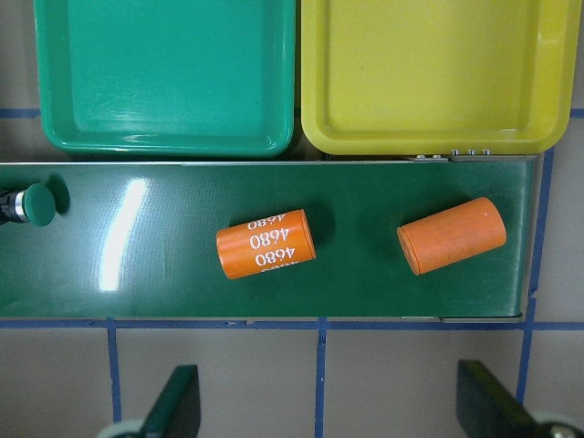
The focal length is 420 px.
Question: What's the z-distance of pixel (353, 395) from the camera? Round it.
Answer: 51 cm

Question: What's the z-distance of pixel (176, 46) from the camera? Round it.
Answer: 43 cm

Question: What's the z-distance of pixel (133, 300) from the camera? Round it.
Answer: 42 cm

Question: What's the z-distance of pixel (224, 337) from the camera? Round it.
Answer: 49 cm

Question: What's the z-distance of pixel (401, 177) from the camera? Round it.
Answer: 39 cm

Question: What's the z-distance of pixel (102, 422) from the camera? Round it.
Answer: 52 cm

